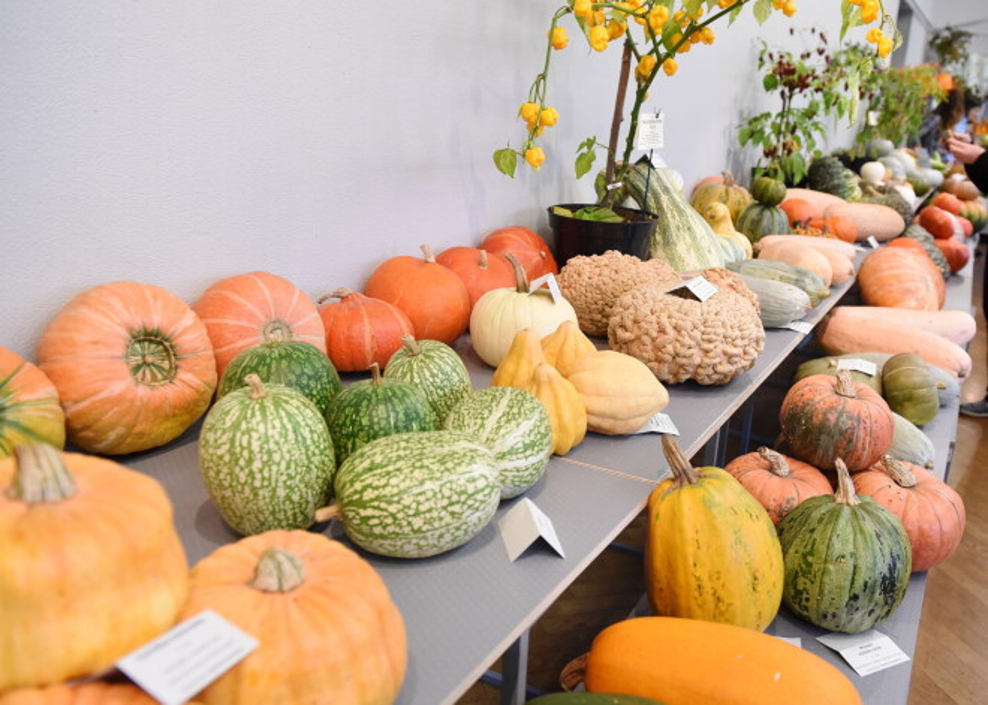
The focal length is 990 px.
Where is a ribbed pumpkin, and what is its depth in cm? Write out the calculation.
Location: (710, 548)
Opposite edges: (662, 437), (747, 627)
Span in pixels = √((747 - 662)² + (627 - 437)²) = 208 px
Real span ≈ 31.8 cm
Depth = focal length · real span / span in pixels = 990 · 31.8 / 208 = 151.4 cm
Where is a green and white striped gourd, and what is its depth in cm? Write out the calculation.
Location: (416, 493)
Opposite edges: (321, 512), (496, 478)
Span in pixels = √((496 - 321)² + (512 - 478)²) = 178 px
Real span ≈ 23.8 cm
Depth = focal length · real span / span in pixels = 990 · 23.8 / 178 = 132.4 cm
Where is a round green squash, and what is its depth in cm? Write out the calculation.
Location: (845, 560)
Opposite edges: (837, 460), (854, 633)
Span in pixels = √((854 - 837)² + (633 - 460)²) = 174 px
Real span ≈ 28.9 cm
Depth = focal length · real span / span in pixels = 990 · 28.9 / 174 = 164.4 cm
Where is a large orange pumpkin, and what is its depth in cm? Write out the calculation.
Location: (127, 367)
Opposite edges: (74, 298), (180, 433)
Span in pixels = √((180 - 74)² + (433 - 298)²) = 172 px
Real span ≈ 26.2 cm
Depth = focal length · real span / span in pixels = 990 · 26.2 / 172 = 150.8 cm
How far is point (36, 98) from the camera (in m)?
1.434
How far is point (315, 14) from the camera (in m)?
1.800
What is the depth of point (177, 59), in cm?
158.8
